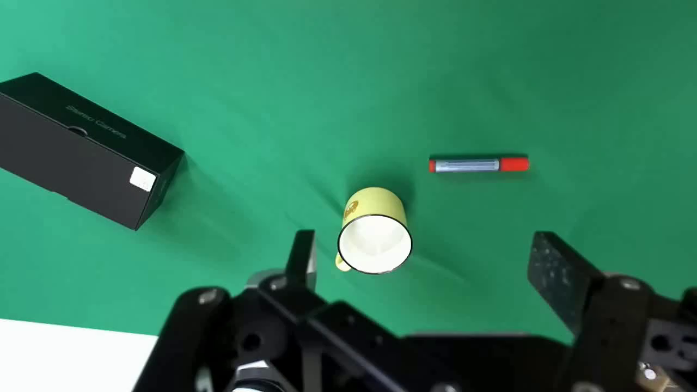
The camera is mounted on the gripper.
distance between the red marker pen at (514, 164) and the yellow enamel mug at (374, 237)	22 cm
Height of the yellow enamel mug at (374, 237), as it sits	9 cm
